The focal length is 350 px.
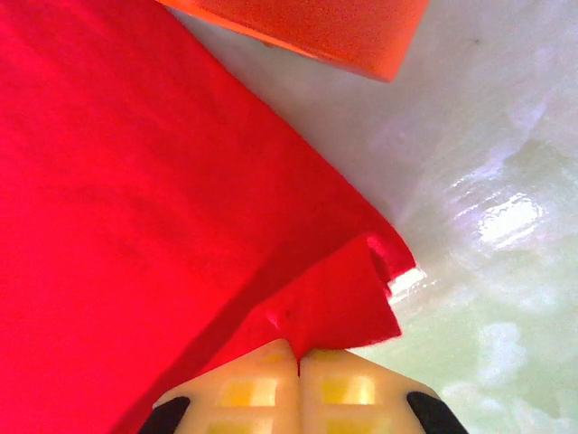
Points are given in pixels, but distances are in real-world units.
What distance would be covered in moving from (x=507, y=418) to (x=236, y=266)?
104 mm

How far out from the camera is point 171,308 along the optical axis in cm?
12.4

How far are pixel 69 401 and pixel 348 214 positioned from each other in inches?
5.57

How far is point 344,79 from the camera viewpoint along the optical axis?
3.62 inches

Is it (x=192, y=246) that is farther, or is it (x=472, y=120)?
(x=192, y=246)

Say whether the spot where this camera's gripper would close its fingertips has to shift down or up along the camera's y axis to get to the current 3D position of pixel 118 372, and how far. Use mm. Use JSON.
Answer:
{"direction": "down", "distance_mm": 24}

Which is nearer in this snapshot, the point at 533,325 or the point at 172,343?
the point at 533,325

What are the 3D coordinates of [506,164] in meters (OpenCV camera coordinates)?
(0.056, -0.014, 0.091)

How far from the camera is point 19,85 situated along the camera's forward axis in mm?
106

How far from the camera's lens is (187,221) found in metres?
0.113

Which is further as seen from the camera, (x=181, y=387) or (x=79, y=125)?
(x=79, y=125)

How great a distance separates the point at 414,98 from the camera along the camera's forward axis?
90mm

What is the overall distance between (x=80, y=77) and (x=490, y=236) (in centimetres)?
12.8

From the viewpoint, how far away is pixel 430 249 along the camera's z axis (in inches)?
4.05

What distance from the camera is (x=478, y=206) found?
0.316ft

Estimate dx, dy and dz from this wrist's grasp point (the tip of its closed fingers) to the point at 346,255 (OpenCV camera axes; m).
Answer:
(0.015, -0.025, 0.012)

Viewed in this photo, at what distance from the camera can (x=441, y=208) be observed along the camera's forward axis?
0.098 meters

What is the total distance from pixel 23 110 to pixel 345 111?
0.327 ft

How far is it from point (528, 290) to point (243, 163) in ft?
0.300

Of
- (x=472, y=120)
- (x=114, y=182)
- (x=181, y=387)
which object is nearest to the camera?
(x=181, y=387)

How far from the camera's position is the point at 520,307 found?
10.4 centimetres

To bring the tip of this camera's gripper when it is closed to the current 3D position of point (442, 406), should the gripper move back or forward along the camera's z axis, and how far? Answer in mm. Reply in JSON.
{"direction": "back", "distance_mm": 34}

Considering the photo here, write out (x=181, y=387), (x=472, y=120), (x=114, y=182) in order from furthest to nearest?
(x=114, y=182)
(x=472, y=120)
(x=181, y=387)

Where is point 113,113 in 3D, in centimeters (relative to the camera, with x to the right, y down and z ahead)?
(-5.4, -3.1, 10.6)

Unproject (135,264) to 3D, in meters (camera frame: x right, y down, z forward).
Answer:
(-0.054, 0.016, 0.121)

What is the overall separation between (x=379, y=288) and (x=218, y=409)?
5.9 centimetres

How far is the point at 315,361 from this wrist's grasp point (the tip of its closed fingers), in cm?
1.8
